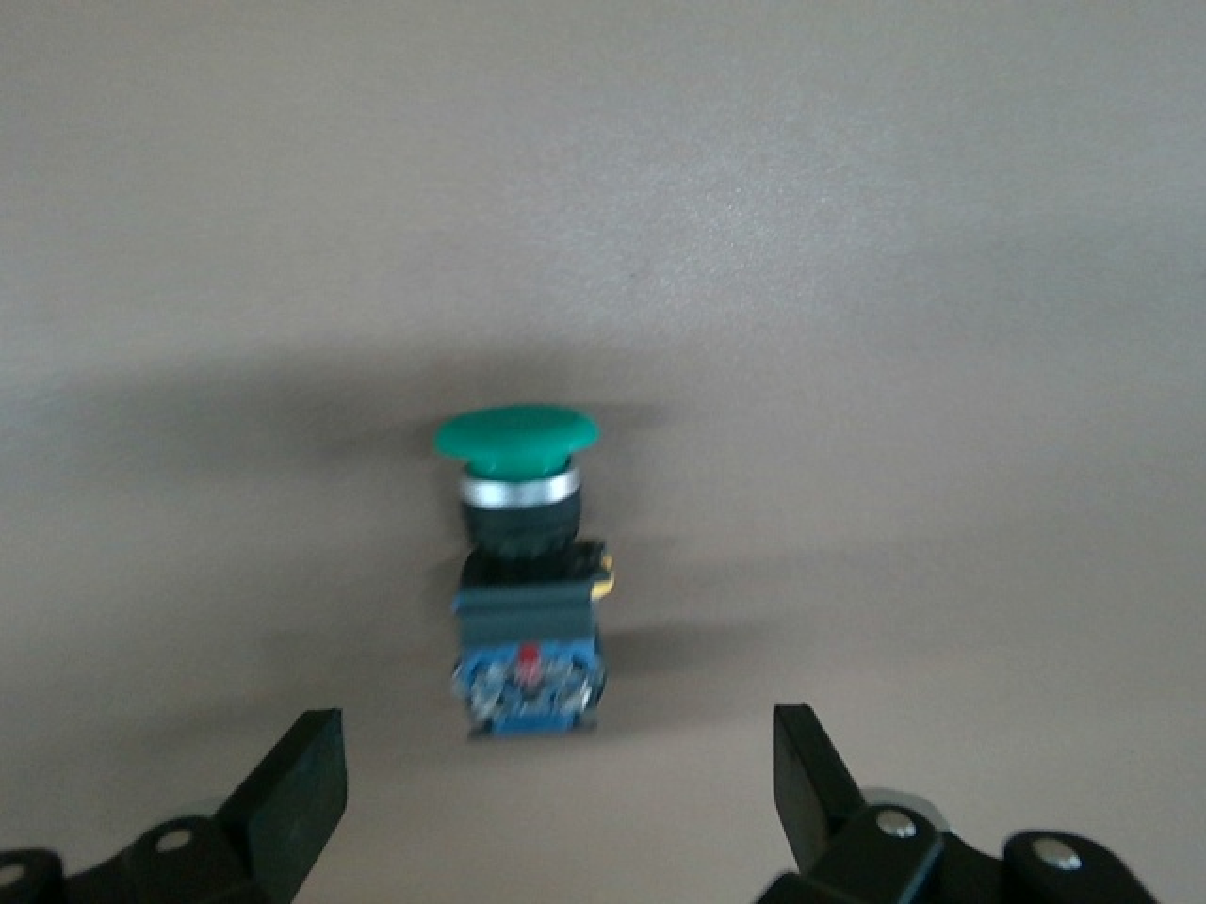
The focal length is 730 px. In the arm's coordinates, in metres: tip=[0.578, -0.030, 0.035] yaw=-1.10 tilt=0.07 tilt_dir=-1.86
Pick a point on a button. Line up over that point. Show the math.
Button: pixel (528, 586)
Going straight down, the gripper lands at: (559, 679)
Error right in the image ≈ -0.007 m
Error up in the image ≈ 0.025 m
Image right, in the arm's axes = (cos(yaw), sin(yaw)) = (cos(-1.10), sin(-1.10)) = (0.454, -0.891)
Image up, in the arm's axes = (-sin(yaw), cos(yaw)) = (0.891, 0.454)
Move = error right × image right + error up × image up = -0.007 × (0.454, -0.891) + 0.025 × (0.891, 0.454) = (0.019, 0.018) m
Target = tip + move = (0.578, -0.030) + (0.019, 0.018) = (0.597, -0.012) m
Distance to move = √(0.019² + 0.018²) = 0.026 m
Lined up already (within 0.02 m)? 0.026 ≥ 0.02, so no
